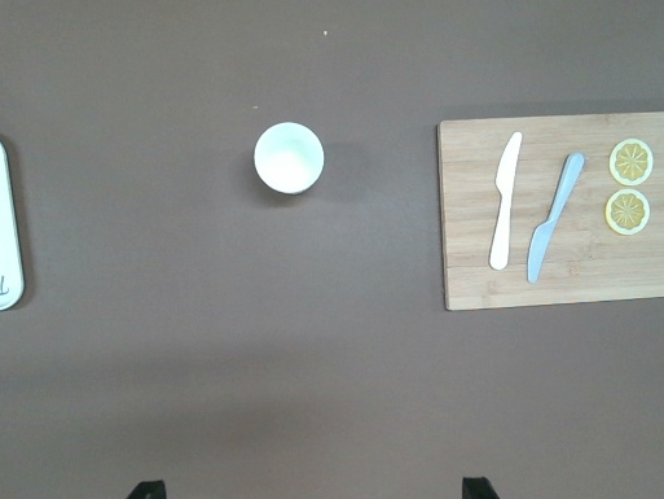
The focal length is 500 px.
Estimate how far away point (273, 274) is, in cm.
64.1
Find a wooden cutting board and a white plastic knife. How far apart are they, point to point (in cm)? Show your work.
Wooden cutting board: pixel (593, 263), depth ≈ 64.8 cm
White plastic knife: pixel (497, 258), depth ≈ 63.9 cm
Gap across the image ≈ 12.8 cm
Depth gap = 64.8 − 63.9 = 0.9 cm
Distance = √(gap across the image² + depth gap²) = √(12.8² + 0.9²) = 12.8 cm
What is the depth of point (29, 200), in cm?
61.9
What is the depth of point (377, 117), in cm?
63.4
